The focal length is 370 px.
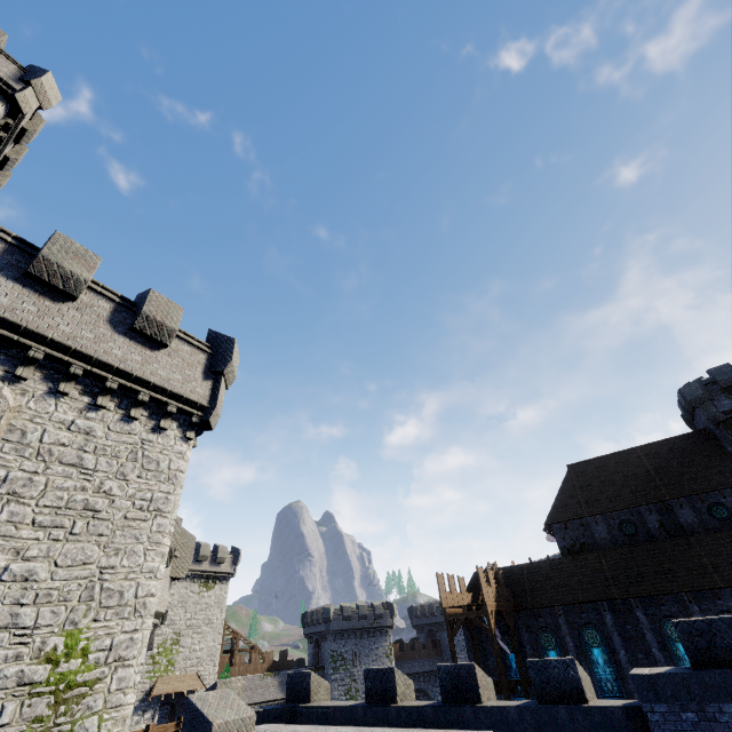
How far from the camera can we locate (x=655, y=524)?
2853 cm

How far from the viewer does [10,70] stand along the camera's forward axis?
61.5ft

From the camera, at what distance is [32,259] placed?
10.9 meters

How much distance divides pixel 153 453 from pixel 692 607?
32446 mm

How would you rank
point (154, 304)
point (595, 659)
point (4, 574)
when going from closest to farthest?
point (4, 574) → point (154, 304) → point (595, 659)

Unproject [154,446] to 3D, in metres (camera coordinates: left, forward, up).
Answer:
(6.98, 12.10, -2.67)

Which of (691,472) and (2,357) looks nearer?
(2,357)

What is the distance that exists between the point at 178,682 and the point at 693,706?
4579 centimetres

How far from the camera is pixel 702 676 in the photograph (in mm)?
8500

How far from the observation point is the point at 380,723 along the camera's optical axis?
12.1 metres

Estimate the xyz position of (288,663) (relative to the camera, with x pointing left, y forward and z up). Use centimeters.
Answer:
(1014, 4809, -3915)

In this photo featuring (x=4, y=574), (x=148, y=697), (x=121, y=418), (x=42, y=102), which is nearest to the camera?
(x=4, y=574)

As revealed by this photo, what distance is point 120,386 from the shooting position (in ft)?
38.5

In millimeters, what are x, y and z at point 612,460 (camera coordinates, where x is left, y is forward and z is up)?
(-23170, 34406, -8870)

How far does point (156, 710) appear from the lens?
114ft

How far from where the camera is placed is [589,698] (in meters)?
9.99

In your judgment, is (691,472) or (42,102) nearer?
(42,102)

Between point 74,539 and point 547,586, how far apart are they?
1249 inches

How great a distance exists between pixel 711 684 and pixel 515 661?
24.5 meters

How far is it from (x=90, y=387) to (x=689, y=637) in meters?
17.9

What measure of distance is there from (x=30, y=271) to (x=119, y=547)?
26.9 ft

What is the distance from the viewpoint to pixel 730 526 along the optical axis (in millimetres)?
25656
